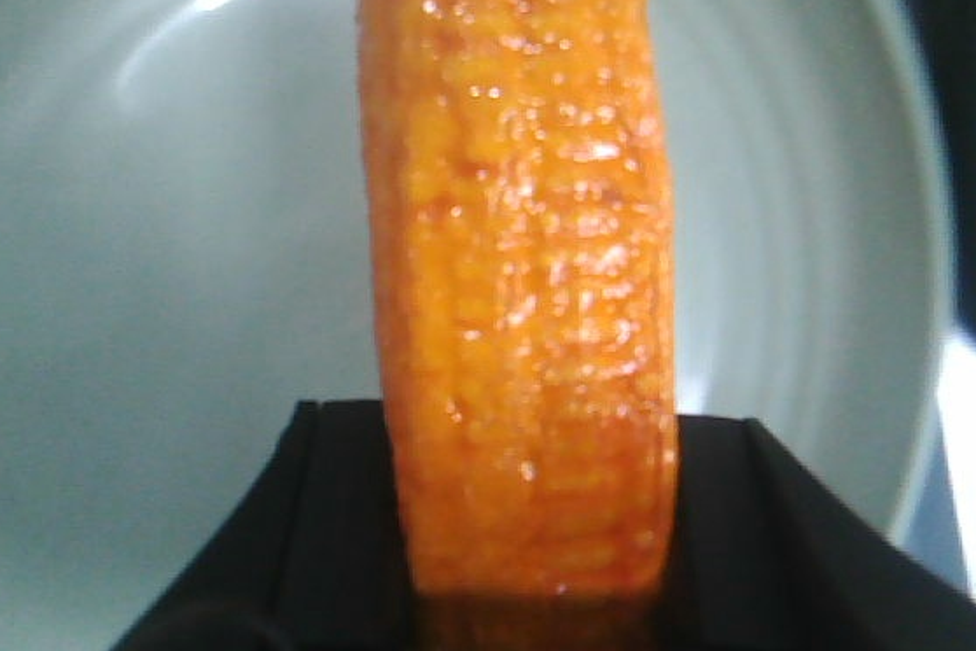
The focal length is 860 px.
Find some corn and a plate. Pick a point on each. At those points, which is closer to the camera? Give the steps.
Corn: at (523, 247), depth ≈ 8.2 cm
Plate: at (167, 231), depth ≈ 14.4 cm
Comparison: 8.2 < 14.4
Closer: corn
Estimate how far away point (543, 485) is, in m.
0.08
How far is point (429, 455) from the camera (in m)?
0.08
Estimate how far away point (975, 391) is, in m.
0.15
